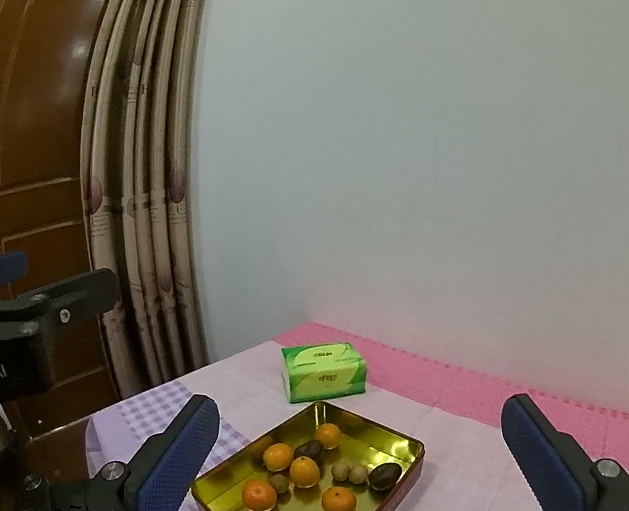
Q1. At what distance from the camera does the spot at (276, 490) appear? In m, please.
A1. The spot at (276, 490) sits about 0.326 meters away.

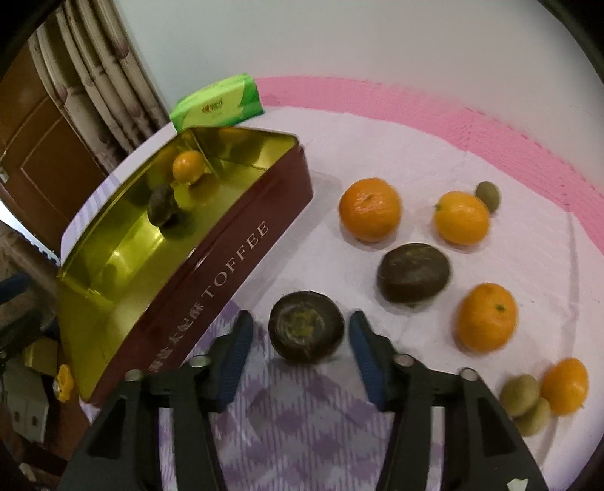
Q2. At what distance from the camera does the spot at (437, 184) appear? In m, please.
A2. The spot at (437, 184) sits about 0.163 meters away.

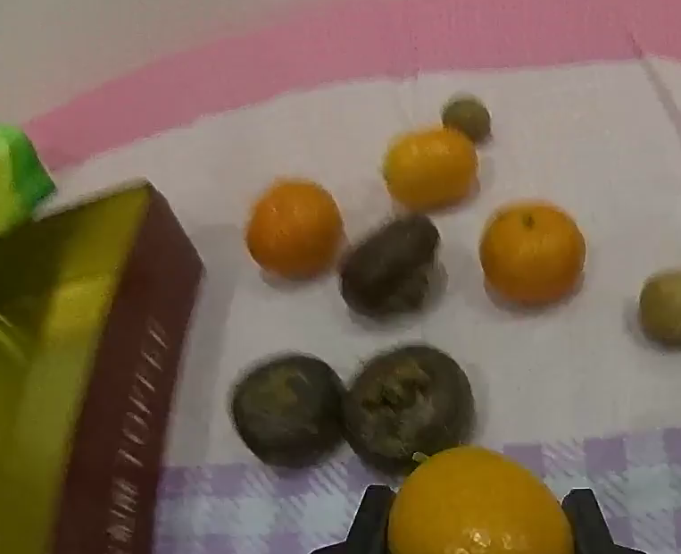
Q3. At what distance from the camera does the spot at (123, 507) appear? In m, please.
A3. The spot at (123, 507) sits about 0.161 meters away.

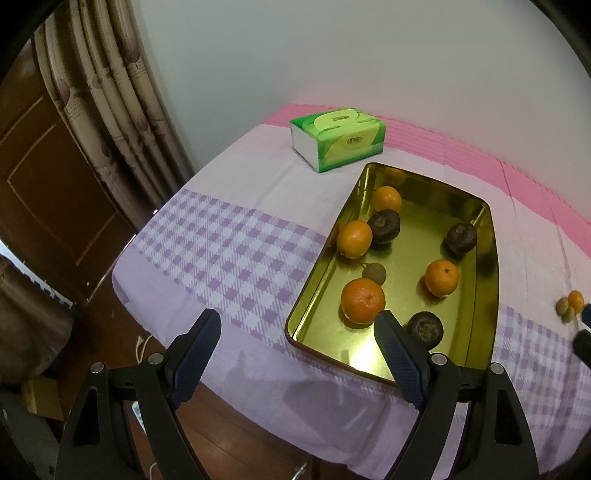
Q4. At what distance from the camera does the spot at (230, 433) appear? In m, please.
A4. The spot at (230, 433) sits about 0.549 meters away.

